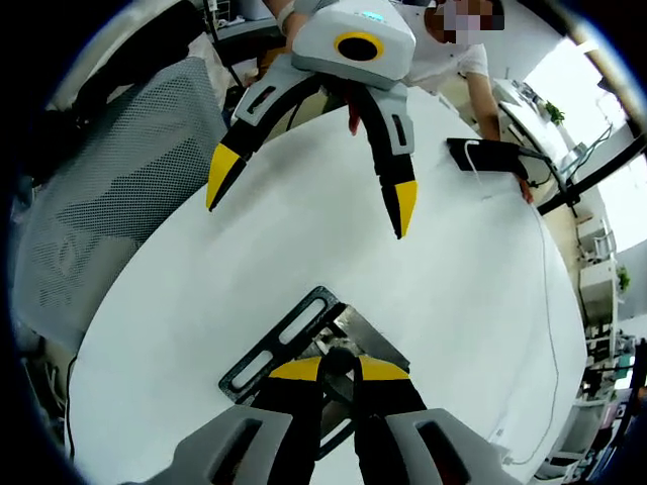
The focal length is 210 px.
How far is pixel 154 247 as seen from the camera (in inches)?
7.34

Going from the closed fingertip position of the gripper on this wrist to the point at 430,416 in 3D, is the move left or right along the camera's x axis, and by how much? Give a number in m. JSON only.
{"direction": "right", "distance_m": 0.025}

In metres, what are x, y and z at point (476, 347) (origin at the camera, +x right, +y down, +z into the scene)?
(0.194, 0.124, 0.226)

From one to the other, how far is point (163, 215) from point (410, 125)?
1.036 ft

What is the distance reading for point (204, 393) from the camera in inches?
6.20

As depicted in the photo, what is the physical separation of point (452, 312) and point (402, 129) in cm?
21.4

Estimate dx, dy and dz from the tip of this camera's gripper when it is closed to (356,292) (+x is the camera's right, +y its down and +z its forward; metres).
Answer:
(0.018, -0.024, 0.092)

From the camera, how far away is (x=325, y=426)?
152mm

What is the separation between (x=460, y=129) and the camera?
36.0cm

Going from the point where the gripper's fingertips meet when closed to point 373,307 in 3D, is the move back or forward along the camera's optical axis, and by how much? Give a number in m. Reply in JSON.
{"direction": "forward", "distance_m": 0.091}

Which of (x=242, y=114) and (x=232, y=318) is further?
(x=232, y=318)

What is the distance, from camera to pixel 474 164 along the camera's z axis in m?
0.303

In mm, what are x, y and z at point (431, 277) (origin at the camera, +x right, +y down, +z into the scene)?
(116, 26, 239)

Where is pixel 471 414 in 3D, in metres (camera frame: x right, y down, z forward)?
(0.198, 0.230, 0.197)

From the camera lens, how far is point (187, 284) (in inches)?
7.32

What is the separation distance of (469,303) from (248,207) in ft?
0.988

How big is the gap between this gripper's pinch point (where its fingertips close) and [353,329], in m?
0.041

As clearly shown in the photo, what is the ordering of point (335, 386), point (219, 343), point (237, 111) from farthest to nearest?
1. point (219, 343)
2. point (335, 386)
3. point (237, 111)

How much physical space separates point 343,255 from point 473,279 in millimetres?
189

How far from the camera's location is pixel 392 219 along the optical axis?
17.5 cm

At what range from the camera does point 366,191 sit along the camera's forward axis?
25.4cm

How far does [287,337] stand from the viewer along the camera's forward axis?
0.192 m

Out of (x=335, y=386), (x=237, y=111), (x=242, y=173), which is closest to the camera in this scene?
(x=237, y=111)

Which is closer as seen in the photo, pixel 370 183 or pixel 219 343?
pixel 219 343

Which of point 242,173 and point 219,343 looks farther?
point 242,173

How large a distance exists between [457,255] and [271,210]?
243mm

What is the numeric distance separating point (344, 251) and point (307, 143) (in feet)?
0.515
